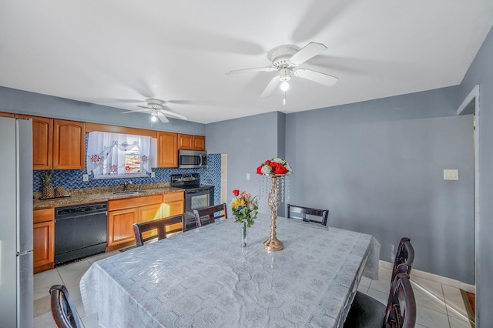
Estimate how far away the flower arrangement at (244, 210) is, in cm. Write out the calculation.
Edges: (247, 192), (247, 227)
True span ≈ 25.9 cm
Apparent span = 227 - 192 = 35 px
Focal length ≈ 210 px
Depth = focal length · true span / apparent span = 210 · 25.9 / 35 = 155.4 cm
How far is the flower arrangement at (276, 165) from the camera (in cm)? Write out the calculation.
Edges: (256, 168), (291, 169)
True span ≈ 27.5 cm
Apparent span = √((291 - 256)² + (169 - 168)²) = 35 px
Depth = focal length · true span / apparent span = 210 · 27.5 / 35 = 165.0 cm
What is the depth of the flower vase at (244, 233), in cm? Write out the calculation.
Edges: (244, 222), (244, 247)
True span ≈ 19.5 cm
Apparent span = 247 - 222 = 25 px
Depth = focal length · true span / apparent span = 210 · 19.5 / 25 = 163.8 cm
